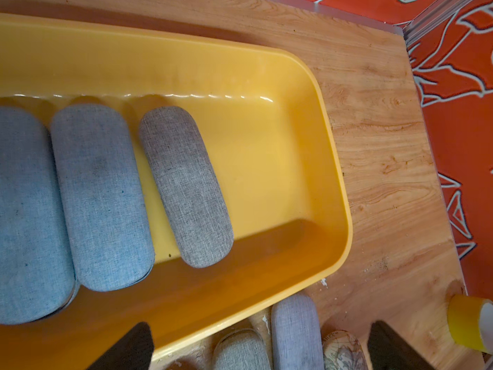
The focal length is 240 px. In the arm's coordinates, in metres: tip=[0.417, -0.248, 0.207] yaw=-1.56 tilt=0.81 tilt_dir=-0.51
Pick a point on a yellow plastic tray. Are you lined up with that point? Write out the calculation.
Yellow plastic tray: at (34, 63)
Spot straight below the gripper: (179, 285)
Offset right in the picture ≈ -0.132 m
Offset up in the picture ≈ 0.172 m
Picture right, in the arm's axes = (cos(yaw), sin(yaw)) = (cos(-1.56), sin(-1.56)) = (0.011, -1.000)
Picture up, in the arm's axes = (-sin(yaw), cos(yaw)) = (1.000, 0.011)
Move = offset right * picture right + offset up * picture up = -0.132 * (0.011, -1.000) + 0.172 * (1.000, 0.011) = (0.171, 0.134) m
Target = tip + move = (0.417, -0.248) + (0.171, 0.134) = (0.588, -0.114) m
Length of the move = sqrt(0.171^2 + 0.134^2) = 0.217 m
Lined up (within 0.02 m)? 0.217 >= 0.02, so no
